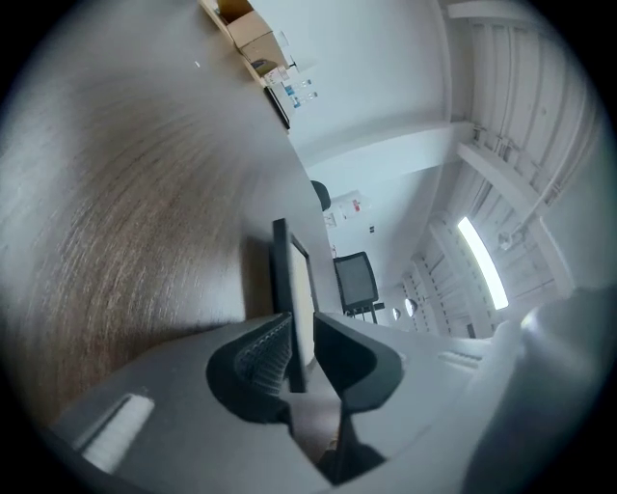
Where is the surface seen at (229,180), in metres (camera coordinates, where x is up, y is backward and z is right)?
(0.055, -0.109, -0.066)

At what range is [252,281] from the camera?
106 mm

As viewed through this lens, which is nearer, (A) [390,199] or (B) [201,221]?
(B) [201,221]

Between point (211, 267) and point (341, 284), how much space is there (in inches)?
45.79

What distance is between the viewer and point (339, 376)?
73mm

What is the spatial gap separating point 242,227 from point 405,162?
1868 mm

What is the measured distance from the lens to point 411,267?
3.876 meters

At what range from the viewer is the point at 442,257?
8.449 feet

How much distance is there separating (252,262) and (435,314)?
467.0cm

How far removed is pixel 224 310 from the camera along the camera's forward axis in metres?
0.073

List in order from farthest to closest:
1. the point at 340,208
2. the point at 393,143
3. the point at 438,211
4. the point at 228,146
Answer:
1. the point at 438,211
2. the point at 340,208
3. the point at 393,143
4. the point at 228,146

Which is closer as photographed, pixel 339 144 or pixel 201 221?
pixel 201 221

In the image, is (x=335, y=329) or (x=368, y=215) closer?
(x=335, y=329)

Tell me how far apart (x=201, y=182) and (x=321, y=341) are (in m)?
0.134

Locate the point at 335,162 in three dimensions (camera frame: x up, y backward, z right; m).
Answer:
(0.818, -1.308, 0.270)

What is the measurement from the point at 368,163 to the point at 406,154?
443 mm

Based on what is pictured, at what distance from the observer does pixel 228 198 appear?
0.340 ft

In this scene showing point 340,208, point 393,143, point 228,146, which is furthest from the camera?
point 340,208

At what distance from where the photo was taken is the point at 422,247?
3.184m

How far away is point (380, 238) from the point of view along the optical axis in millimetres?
2781

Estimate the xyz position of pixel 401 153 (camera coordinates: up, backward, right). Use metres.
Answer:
(0.963, -1.224, 0.986)

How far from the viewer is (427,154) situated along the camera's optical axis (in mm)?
1193

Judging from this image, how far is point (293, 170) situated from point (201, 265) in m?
0.354
